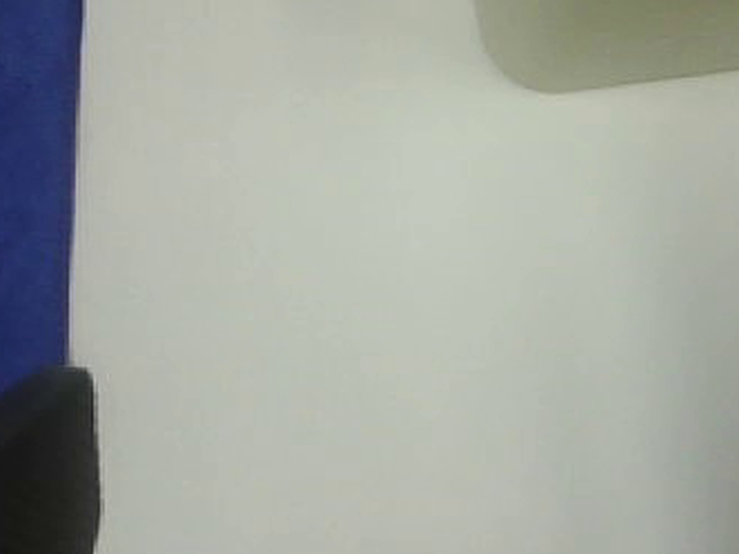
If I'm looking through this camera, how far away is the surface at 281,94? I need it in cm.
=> It's about 47 centimetres away.
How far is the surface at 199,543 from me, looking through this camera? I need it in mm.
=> 426 millimetres from the camera.
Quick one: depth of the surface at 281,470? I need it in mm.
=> 432 millimetres.
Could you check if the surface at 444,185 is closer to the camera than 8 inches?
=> No.
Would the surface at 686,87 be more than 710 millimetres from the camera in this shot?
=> No.
